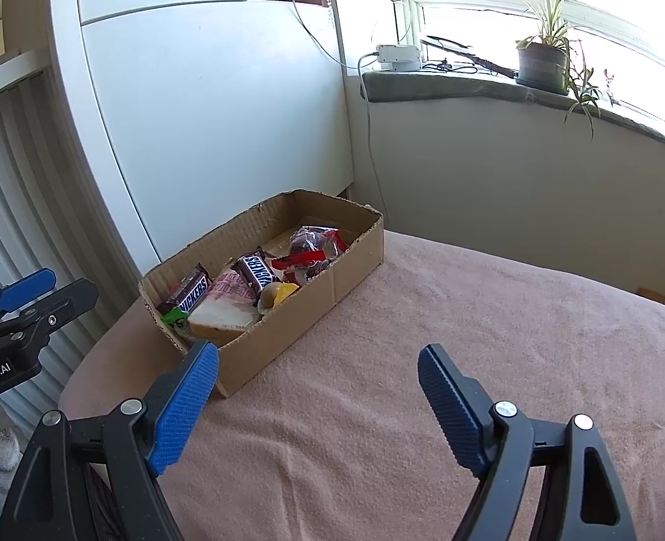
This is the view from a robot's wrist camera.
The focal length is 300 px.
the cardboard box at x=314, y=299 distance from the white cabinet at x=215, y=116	34.4 centimeters.
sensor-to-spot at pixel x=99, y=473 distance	17.2 centimeters.
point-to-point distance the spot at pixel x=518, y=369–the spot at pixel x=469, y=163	57.7 centimeters.
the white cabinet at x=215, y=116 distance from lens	41.4 centimeters.
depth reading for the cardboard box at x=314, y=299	28.6 centimeters.
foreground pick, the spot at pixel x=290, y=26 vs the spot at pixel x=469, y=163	The spot at pixel x=290, y=26.
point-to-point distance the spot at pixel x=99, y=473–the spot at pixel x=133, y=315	22.0 centimeters.
